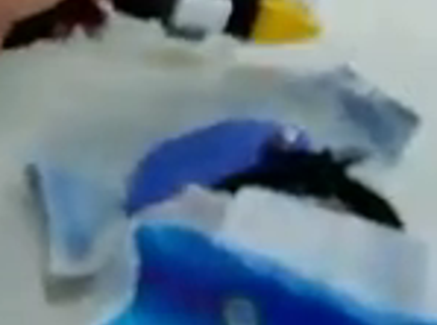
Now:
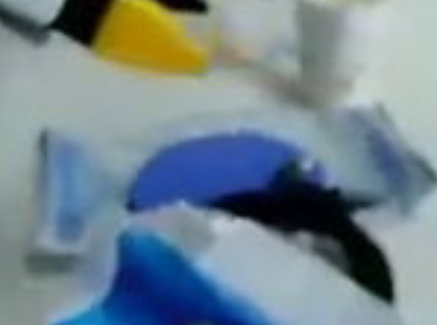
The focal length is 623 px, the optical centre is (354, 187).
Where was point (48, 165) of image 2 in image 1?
[43, 197]
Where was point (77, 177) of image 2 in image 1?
[74, 200]
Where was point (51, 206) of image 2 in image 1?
[55, 233]
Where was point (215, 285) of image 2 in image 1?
[241, 255]
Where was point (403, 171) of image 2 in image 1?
[383, 121]
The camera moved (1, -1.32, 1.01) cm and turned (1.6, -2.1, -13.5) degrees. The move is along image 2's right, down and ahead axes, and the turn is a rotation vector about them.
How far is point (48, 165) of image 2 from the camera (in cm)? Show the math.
In image 1: (43, 197)
Lens distortion: too large to triangulate
Depth by eye ≈ 31.7 cm
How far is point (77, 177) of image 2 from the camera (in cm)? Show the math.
In image 1: (74, 200)
Lens distortion: too large to triangulate
Depth by eye ≈ 32.2 cm
